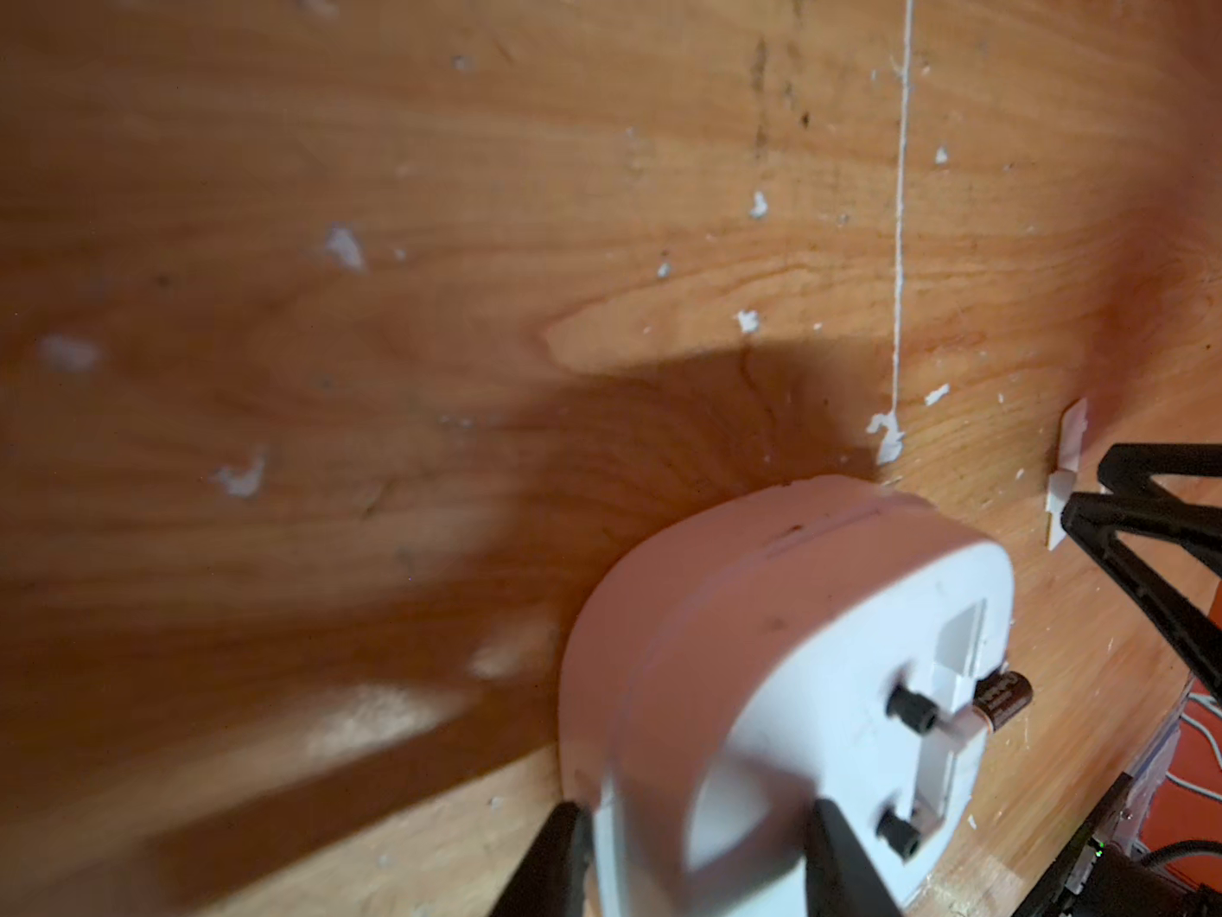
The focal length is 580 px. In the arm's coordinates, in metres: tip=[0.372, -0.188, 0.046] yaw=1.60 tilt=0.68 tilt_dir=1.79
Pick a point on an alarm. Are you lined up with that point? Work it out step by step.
Alarm: pixel (754, 683)
Where the gripper would land if lowered straight down: (694, 831)
Offset right in the picture ≈ 0.004 m
Offset up in the picture ≈ 0.030 m
Picture right, in the arm's axes = (cos(yaw), sin(yaw)) = (cos(1.60), sin(1.60)) = (-0.029, 1.000)
Picture up, in the arm's axes = (-sin(yaw), cos(yaw)) = (-1.000, -0.029)
Move = offset right × picture right + offset up × picture up = 0.004 × (-0.029, 1.000) + 0.030 × (-1.000, -0.029) = (-0.030, 0.003) m
New position = tip + move = (0.372, -0.188) + (-0.030, 0.003) = (0.342, -0.185) m
Distance to move = √((-0.030)² + 0.003²) = 0.030 m
Lined up (within 0.02 m)? 0.030 ≥ 0.02, so no
